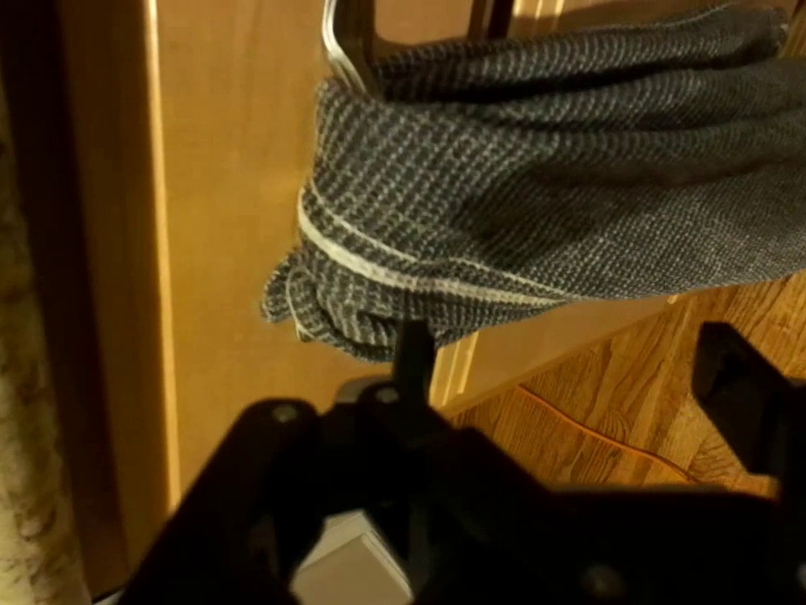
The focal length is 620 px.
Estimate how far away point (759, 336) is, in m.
0.922
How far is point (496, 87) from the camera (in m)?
0.201
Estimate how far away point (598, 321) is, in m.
0.443
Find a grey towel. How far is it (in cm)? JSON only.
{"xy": [610, 162], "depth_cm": 21.0}
